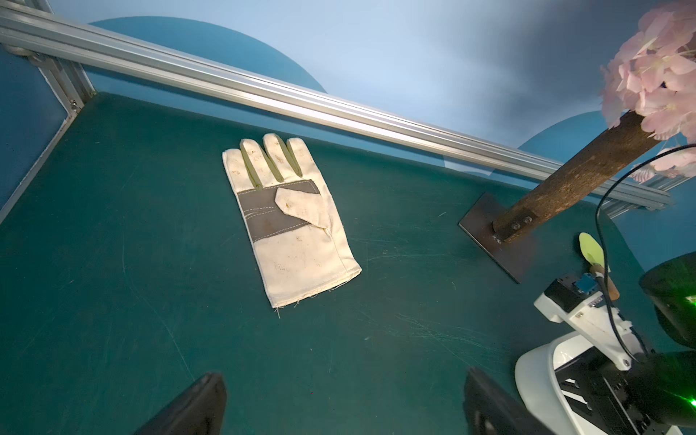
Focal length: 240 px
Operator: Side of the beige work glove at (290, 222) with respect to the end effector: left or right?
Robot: left
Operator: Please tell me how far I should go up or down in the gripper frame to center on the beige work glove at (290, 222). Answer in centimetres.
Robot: 5.1cm down
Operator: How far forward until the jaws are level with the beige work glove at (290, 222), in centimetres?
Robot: around 24.2cm
